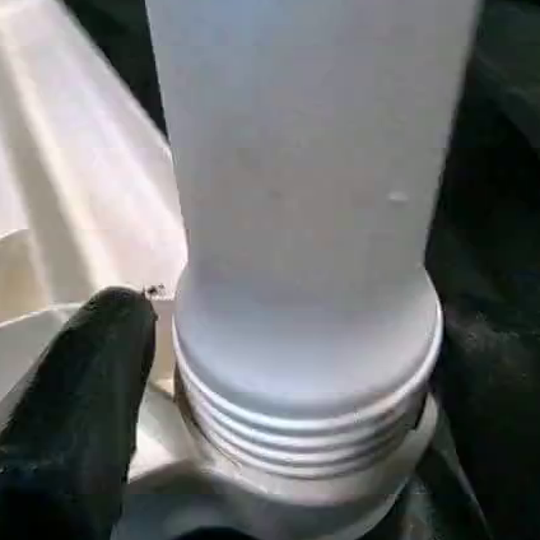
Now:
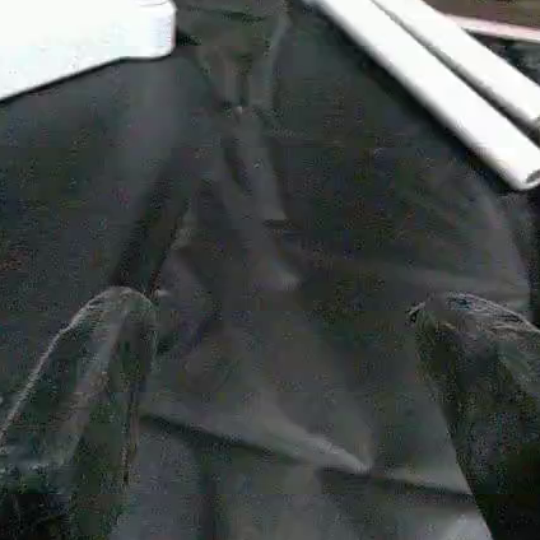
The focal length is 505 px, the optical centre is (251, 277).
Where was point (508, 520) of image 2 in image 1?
on the gripper
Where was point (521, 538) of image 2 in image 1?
on the gripper
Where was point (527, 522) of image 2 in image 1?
on the gripper
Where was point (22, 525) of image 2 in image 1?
on the gripper
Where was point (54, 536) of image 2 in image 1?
on the gripper
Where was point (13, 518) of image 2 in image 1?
on the gripper
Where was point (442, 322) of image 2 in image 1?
on the gripper
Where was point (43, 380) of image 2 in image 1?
on the gripper
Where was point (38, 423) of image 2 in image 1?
on the gripper
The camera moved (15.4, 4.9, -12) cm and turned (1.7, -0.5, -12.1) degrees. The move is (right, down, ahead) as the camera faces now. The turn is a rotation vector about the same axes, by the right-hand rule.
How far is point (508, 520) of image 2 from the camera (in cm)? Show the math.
In image 1: it moves with the camera, so can't triangulate
Estimated depth ≈ 7.5 cm
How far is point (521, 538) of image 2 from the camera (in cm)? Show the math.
In image 1: it moves with the camera, so can't triangulate
Estimated depth ≈ 7.3 cm
